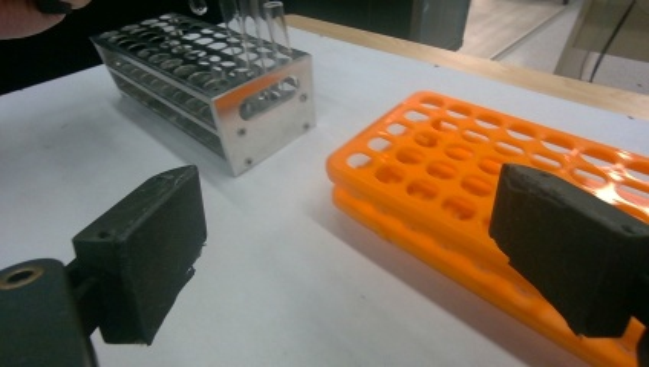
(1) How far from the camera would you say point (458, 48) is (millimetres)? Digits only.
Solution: 1934
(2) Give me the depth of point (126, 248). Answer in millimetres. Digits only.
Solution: 63
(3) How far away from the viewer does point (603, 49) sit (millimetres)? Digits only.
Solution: 1165
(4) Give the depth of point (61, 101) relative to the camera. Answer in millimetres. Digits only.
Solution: 409
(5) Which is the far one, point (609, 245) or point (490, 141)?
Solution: point (490, 141)
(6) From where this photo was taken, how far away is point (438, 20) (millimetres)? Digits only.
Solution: 1616
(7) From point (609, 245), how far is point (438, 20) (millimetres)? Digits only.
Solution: 1822
